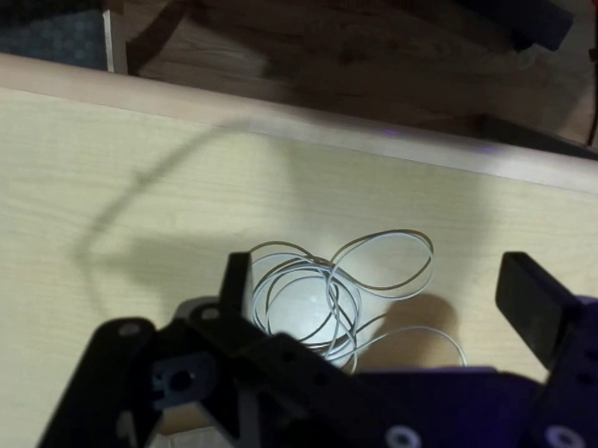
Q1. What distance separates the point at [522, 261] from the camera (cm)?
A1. 15.1 centimetres

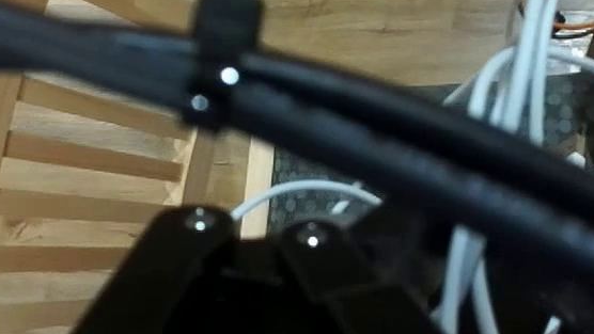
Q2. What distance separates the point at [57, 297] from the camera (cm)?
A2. 70.9 centimetres

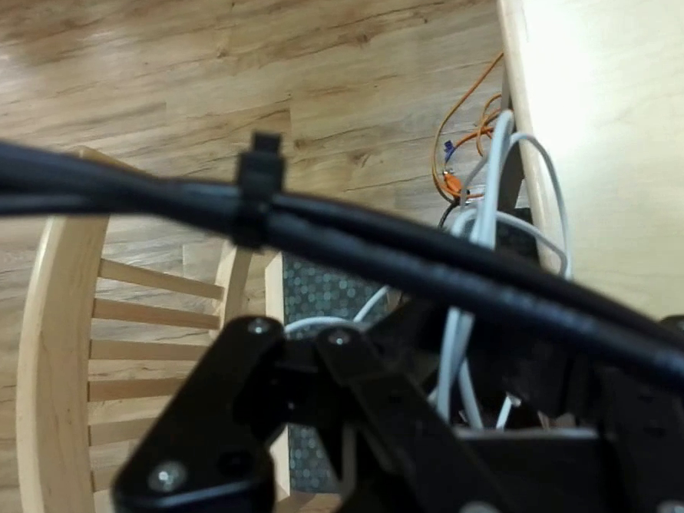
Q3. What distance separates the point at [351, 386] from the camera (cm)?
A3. 10.2 centimetres

